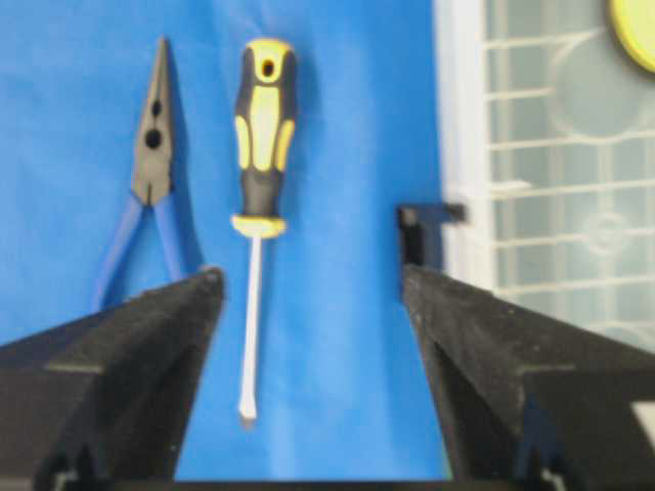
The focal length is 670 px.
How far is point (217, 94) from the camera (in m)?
0.304
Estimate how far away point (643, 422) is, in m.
0.078
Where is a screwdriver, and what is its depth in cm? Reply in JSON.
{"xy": [264, 114], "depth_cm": 27.9}
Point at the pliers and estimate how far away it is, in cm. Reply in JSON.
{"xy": [151, 174], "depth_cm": 30.0}
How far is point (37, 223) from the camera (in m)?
0.311
